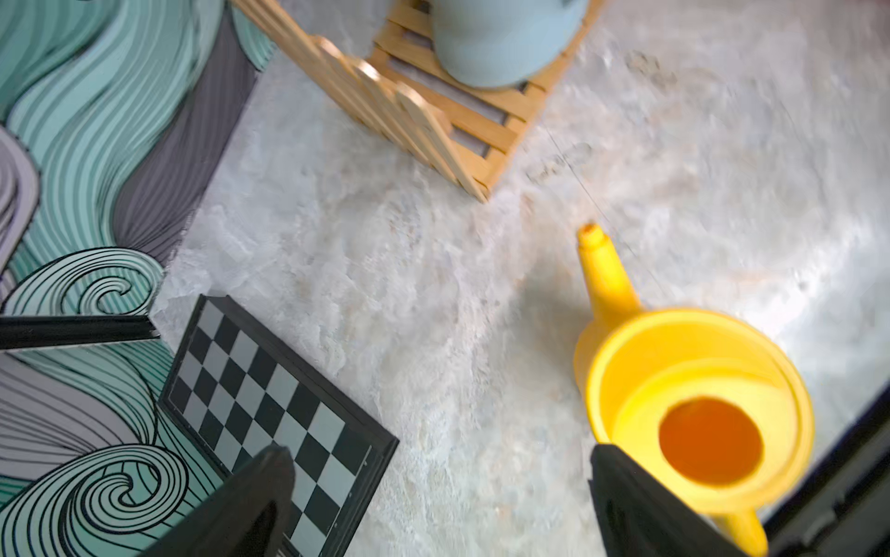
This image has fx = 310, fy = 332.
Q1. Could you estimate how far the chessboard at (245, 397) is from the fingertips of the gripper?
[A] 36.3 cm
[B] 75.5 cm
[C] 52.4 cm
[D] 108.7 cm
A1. [A] 36.3 cm

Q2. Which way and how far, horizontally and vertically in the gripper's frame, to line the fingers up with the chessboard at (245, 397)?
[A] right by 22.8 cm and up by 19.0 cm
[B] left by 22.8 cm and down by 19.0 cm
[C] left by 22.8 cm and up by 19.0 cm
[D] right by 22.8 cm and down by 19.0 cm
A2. [B] left by 22.8 cm and down by 19.0 cm

